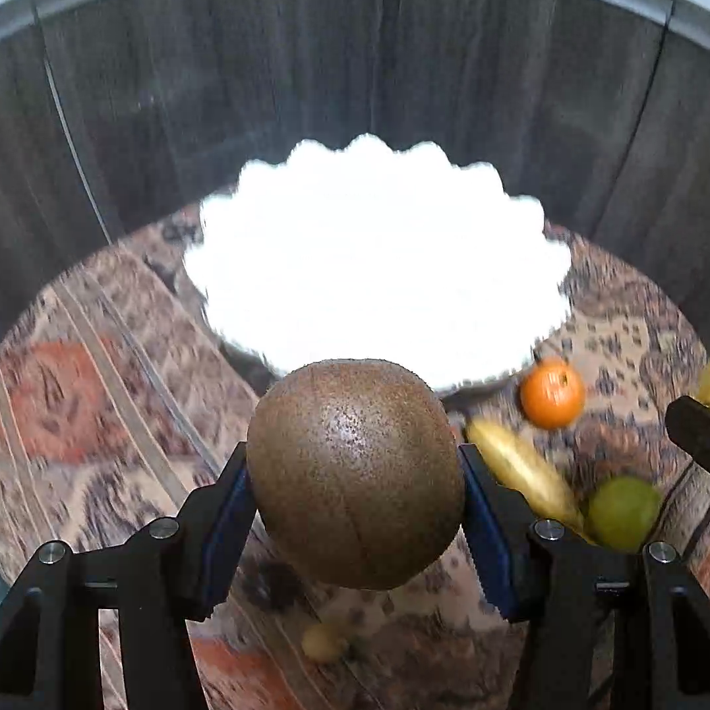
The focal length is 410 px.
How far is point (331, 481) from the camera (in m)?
0.085
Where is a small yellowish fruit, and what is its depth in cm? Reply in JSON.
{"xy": [325, 642], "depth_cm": 16.8}
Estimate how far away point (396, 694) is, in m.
0.160
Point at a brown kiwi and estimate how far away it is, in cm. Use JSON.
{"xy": [355, 474], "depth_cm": 8.5}
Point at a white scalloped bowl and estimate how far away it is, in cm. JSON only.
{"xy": [374, 260], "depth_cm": 34.9}
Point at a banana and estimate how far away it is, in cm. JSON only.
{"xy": [526, 471], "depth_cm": 22.1}
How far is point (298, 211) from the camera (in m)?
0.358
